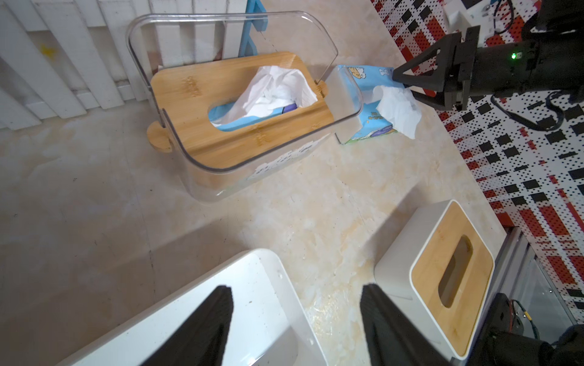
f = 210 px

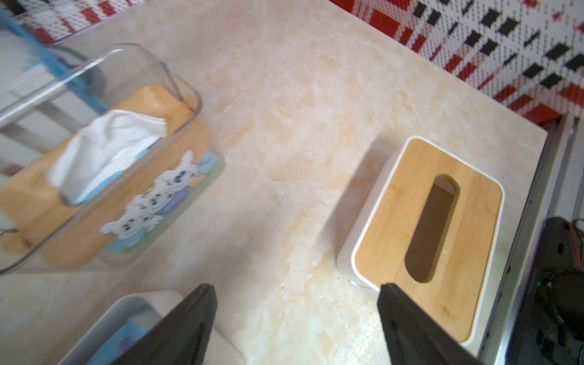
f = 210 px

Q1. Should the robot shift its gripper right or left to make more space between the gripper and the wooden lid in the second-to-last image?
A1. right

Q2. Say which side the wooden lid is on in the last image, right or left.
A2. right

